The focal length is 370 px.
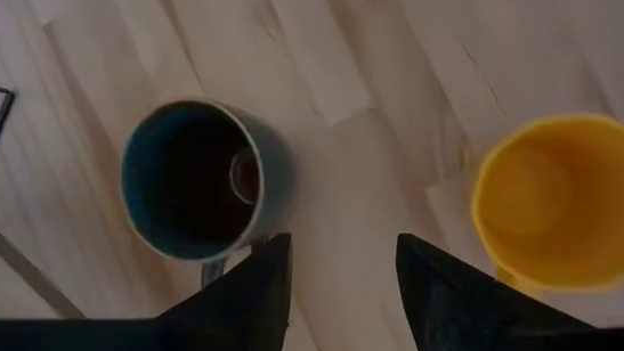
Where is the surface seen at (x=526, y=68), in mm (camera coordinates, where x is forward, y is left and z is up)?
(265, -155, 77)

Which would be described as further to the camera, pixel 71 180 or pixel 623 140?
pixel 71 180

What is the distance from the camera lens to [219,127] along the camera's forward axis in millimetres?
285

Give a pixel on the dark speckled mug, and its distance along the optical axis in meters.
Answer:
[196, 180], 0.287 meters

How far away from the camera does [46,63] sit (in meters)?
0.388

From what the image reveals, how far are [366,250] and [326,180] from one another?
0.065 meters

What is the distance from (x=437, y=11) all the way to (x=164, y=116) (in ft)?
0.694

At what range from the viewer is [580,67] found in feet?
0.837

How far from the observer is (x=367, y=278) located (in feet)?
0.976

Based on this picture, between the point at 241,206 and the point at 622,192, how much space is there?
0.848ft

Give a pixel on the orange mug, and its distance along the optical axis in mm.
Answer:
(567,203), 250 mm

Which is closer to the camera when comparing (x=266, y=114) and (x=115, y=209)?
(x=266, y=114)

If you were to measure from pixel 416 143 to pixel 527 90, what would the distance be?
8.5 centimetres

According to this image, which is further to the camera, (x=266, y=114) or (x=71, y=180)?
(x=71, y=180)

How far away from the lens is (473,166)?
0.275 metres

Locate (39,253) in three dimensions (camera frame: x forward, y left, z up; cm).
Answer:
(39.4, 29.3, -8.4)

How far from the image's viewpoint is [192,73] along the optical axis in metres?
0.341

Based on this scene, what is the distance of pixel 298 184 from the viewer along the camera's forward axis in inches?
12.35

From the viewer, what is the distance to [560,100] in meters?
0.259
